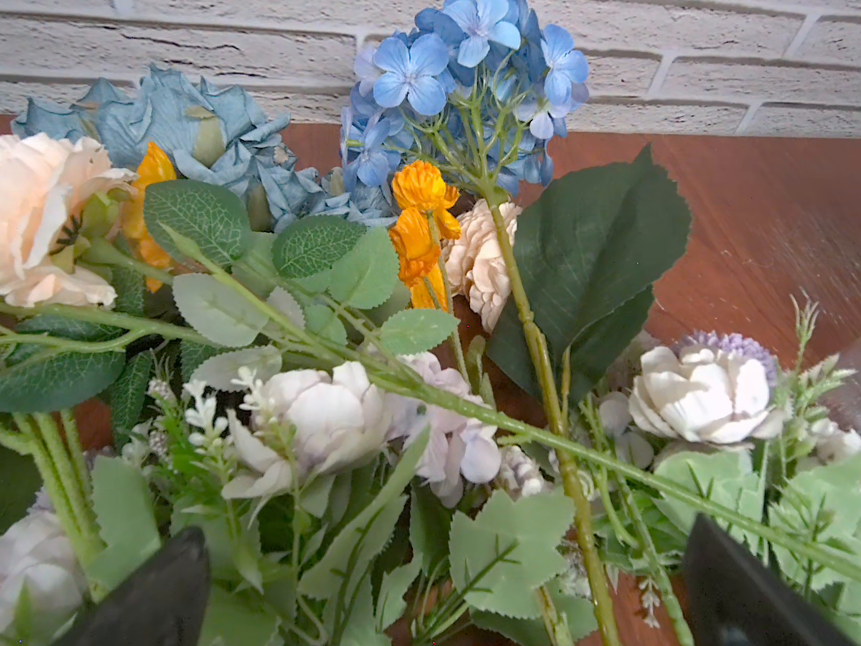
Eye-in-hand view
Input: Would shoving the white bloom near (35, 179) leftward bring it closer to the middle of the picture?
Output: no
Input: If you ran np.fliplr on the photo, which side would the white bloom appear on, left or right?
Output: right
